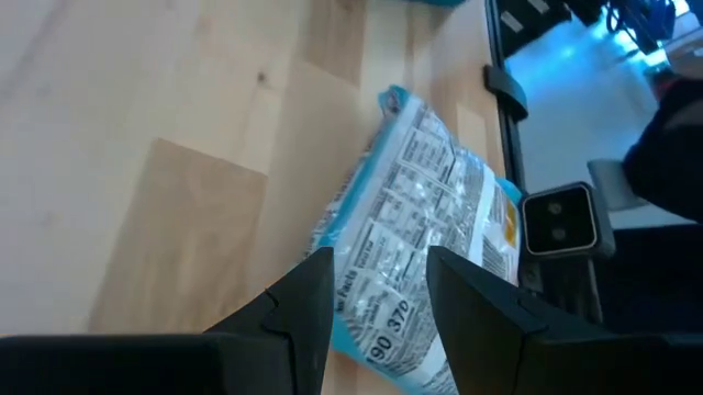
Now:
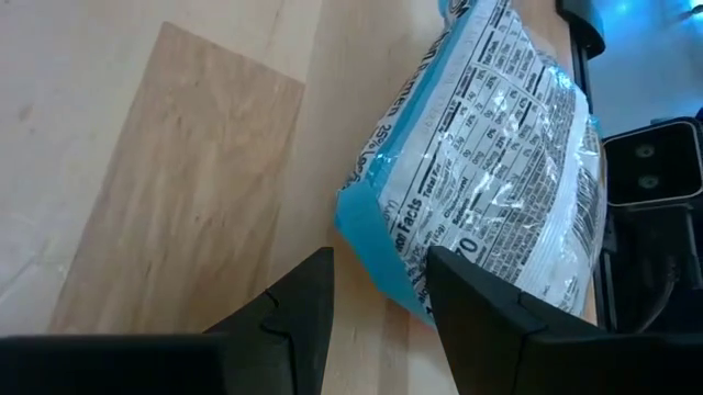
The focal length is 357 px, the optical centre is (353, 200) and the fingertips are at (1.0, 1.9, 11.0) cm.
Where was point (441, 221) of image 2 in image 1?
[383, 286]
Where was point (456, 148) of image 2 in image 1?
[387, 228]
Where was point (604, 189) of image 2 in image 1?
[515, 246]
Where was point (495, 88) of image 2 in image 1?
[416, 180]
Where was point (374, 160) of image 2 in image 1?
[321, 239]
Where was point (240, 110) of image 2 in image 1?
[214, 204]
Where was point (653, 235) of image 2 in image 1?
[565, 278]
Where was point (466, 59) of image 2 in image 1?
[393, 157]
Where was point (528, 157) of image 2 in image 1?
[443, 233]
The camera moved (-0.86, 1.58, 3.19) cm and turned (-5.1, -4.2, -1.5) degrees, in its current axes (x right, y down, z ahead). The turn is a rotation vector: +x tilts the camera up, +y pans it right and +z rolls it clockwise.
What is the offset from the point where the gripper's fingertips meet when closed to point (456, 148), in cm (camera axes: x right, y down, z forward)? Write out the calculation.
Match in image 1: (387, 228)
Lens distortion: small
Corrected for the turn = (387, 228) rotated by (5.1, 4.2, 1.5) degrees = (413, 198)
Disparity in y = 198 - 148 = 50 px
Pixels from centre = 198 - 200 = -2 px
Depth = (focal length * move down - pixels from centre * move ahead) / disparity = (357 * 1.58 - (-2) * 3.19) / 50 = (564.06 - (-6.38)) / 50 = 570.44 / 50 = 11.4 cm
Right of the camera = (x - centre x) * depth / focal length = (456 - 353) * 11.4 / 357 = 3.3 cm
Down from the camera = (y - centre y) * depth / focal length = (148 - 200) * 11.4 / 357 = -1.7 cm
Offset = (right, down, depth) - fingertips = (3.3, -1.7, 11.4) - (1.0, 1.9, 11.0) = (2.3, -3.6, 0.4) cm
Between the fingers? no
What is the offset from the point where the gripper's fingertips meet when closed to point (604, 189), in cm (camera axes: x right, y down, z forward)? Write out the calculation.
Match in image 1: (515, 246)
Lens distortion: small
Corrected for the turn = (515, 246) rotated by (5.1, 4.2, 1.5) degrees = (545, 220)
Disparity in x = 545 - 604 = -59 px
Pixels from centre = 545 - 353 = 192 px
Depth = (focal length * move right - pixels from centre * move ahead) / disparity = (357 * (-0.86) - 192 * 3.19) / (-59) = (-307.02 - 612.48) / (-59) = -919.5 / (-59) = 15.6 cm
Right of the camera = (x - centre x) * depth / focal length = (604 - 353) * 15.6 / 357 = 11.0 cm
Down from the camera = (y - centre y) * depth / focal length = (189 - 200) * 15.6 / 357 = -0.5 cm
Offset = (right, down, depth) - fingertips = (11.0, -0.5, 15.6) - (1.0, 1.9, 11.0) = (10.0, -2.4, 4.6) cm
Between the fingers? no
